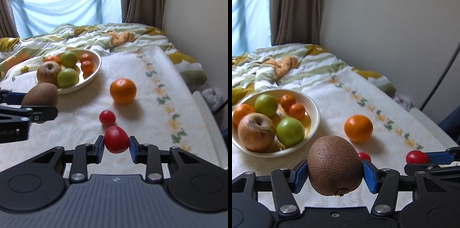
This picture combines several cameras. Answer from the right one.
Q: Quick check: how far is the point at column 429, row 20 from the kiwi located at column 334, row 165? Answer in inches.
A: That's roughly 33.6 in.
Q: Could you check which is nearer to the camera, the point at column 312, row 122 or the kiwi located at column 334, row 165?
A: The kiwi located at column 334, row 165 sits closer.
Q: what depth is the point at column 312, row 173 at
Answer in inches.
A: Around 4.9 in.
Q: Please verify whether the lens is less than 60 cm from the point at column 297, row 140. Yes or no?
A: yes
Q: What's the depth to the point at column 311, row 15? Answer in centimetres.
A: 123.4 cm from the camera.
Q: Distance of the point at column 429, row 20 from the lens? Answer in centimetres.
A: Depth: 63.2 cm.
